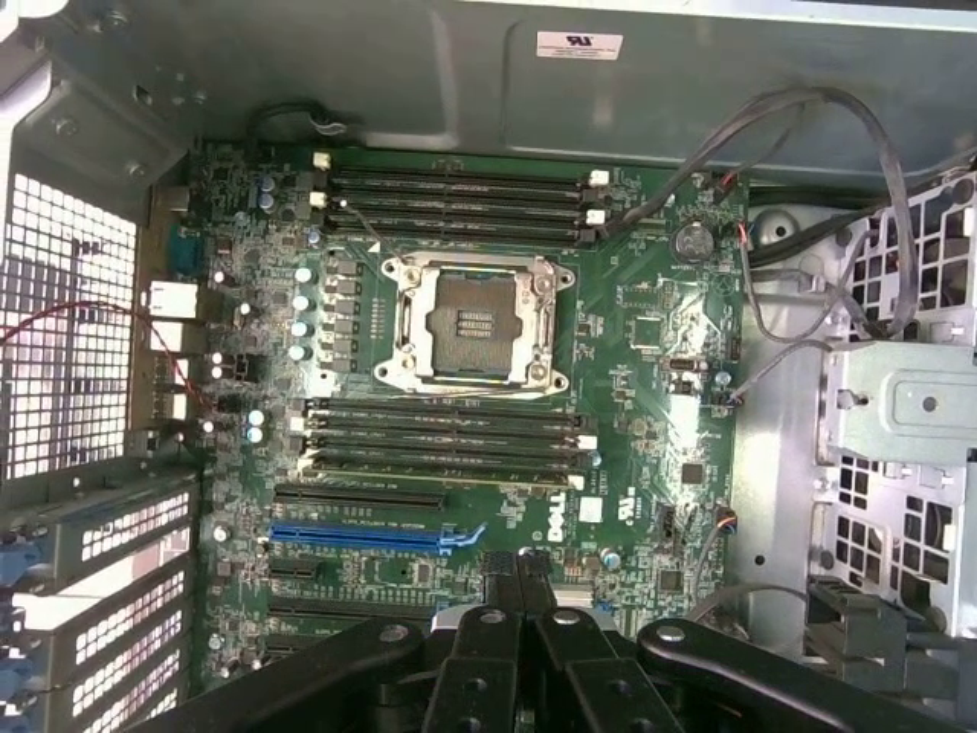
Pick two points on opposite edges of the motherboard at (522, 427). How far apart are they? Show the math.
True size ≈ 28.8 cm
Opposite edges: (195, 416), (732, 435)
Size in the image = √((732 - 195)² + (435 - 416)²) = 537 px
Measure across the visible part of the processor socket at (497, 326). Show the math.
True size ≈ 8.4 cm
Opposite edges: (396, 321), (555, 329)
Size in the image = √((555 - 396)² + (329 - 321)²) = 159 px
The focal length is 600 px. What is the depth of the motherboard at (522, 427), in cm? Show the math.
Distance from the camera = focal length · true size / size in the image = 600 · 28.8 / 537 = 32.2 cm
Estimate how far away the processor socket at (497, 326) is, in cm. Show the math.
Distance from the camera = focal length · true size / size in the image = 600 · 8.4 / 159 = 31.7 cm
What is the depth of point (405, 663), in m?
0.094
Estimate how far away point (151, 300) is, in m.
0.295
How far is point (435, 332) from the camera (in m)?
0.320
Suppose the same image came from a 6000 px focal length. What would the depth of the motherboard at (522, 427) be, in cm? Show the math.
Distance from the camera = focal length · true size / size in the image = 6000 · 28.8 / 537 = 321.8 cm
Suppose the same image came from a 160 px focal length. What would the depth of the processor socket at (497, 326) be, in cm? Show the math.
Distance from the camera = focal length · true size / size in the image = 160 · 8.4 / 159 = 8.5 cm
